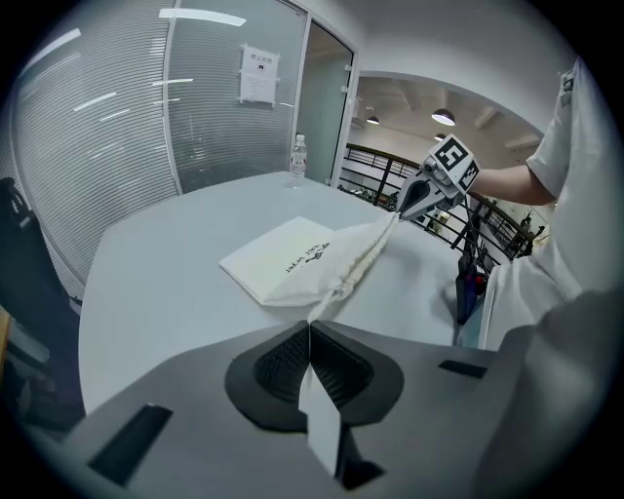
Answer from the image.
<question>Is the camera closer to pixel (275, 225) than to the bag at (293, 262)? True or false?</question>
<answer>False</answer>
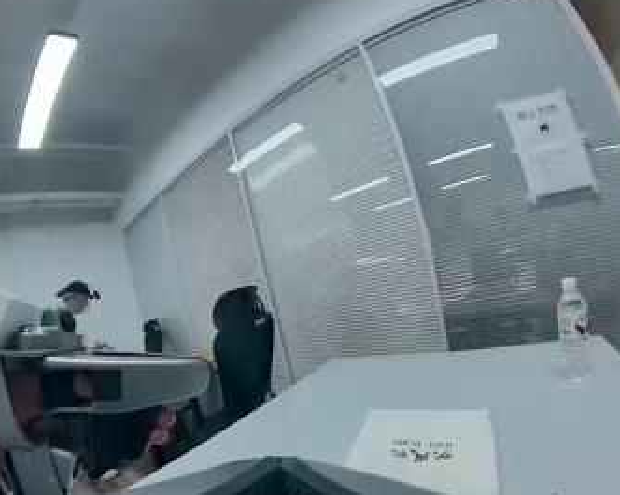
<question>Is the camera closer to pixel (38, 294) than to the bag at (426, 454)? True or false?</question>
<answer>False</answer>
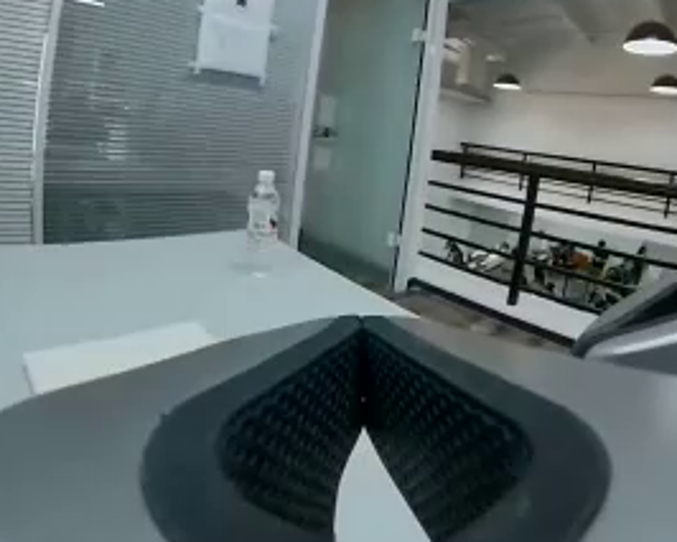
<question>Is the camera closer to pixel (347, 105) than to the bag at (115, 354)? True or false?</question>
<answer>False</answer>
